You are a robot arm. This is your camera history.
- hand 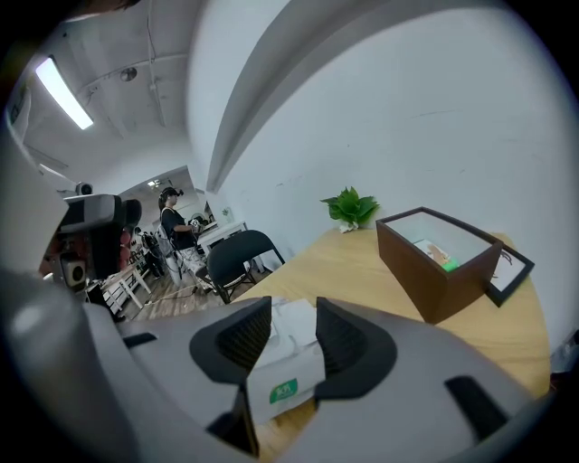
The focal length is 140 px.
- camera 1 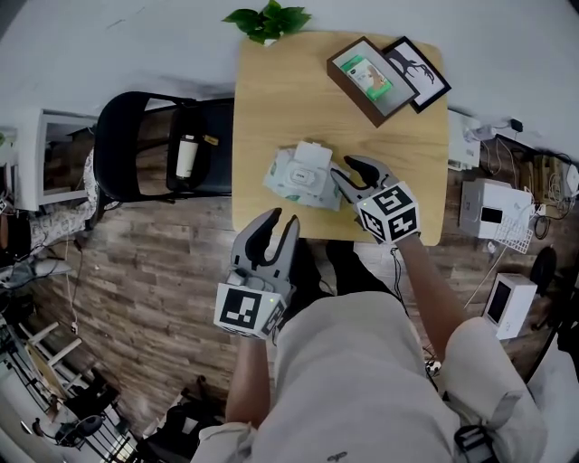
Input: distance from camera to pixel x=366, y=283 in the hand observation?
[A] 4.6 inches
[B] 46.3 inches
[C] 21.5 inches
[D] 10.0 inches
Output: D
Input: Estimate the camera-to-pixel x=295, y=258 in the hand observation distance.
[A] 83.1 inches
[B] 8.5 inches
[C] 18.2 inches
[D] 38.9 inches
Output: C
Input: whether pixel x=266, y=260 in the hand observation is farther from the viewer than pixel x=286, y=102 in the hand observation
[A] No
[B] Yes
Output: B
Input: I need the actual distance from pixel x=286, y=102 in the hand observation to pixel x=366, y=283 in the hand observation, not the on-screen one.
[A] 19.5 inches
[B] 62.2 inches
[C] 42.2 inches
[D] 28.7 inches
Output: D
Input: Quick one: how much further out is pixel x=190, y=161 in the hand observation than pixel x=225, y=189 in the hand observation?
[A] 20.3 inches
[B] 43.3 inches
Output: A
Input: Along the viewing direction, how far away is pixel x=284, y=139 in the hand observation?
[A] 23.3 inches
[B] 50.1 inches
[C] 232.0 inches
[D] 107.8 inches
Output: A
